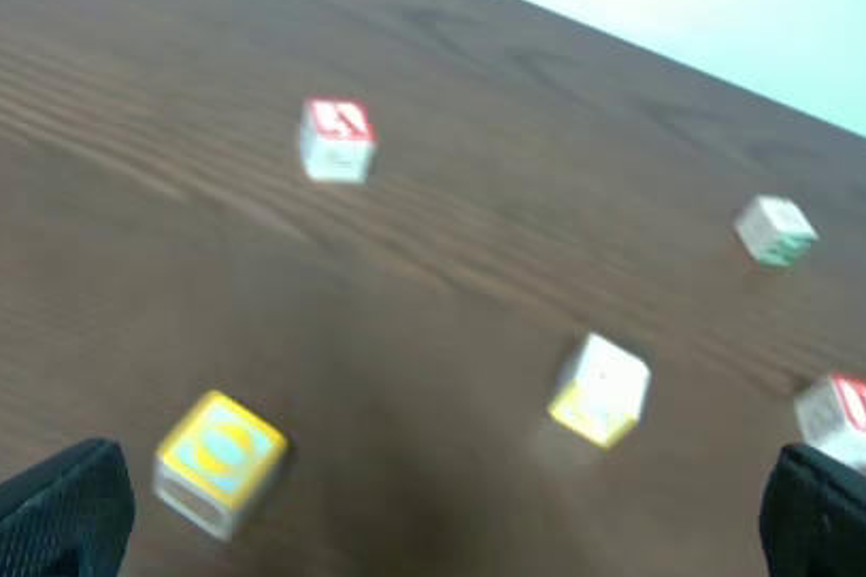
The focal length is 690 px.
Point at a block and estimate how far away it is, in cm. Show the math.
Pixel: (220, 450)
Edge pixels: (180, 513), (250, 413)
Apparent size = sqrt((250 - 180)**2 + (513 - 413)**2) = 122 px
Physical size ~ 4.0 cm
Distance = focal length * physical size / apparent size = 690 * 4.0 / 122 = 22.6 cm
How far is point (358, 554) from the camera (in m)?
0.25
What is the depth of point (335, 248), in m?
0.34
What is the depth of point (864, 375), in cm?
40.5
